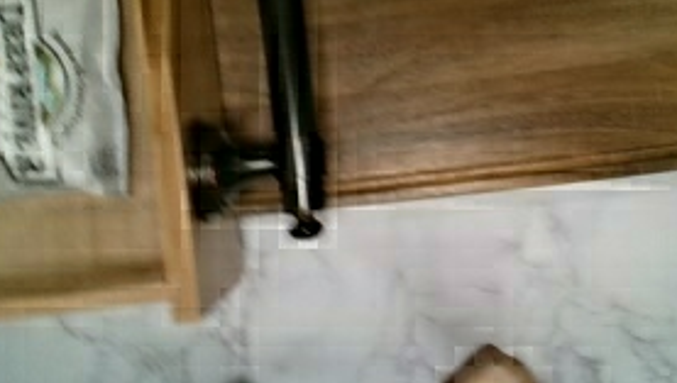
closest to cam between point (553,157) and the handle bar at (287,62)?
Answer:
handle bar at (287,62)
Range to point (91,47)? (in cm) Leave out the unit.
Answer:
39.5
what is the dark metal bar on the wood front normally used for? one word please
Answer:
pulling
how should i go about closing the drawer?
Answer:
push the front in gently and evenly, making sure nothing inside sticks up and catches.
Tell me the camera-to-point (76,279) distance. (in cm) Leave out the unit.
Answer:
41.5
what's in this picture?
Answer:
a close, blurry view of an open wooden drawer with a dark handle on its front and a pale printed packet inside, above a white marbled surface.
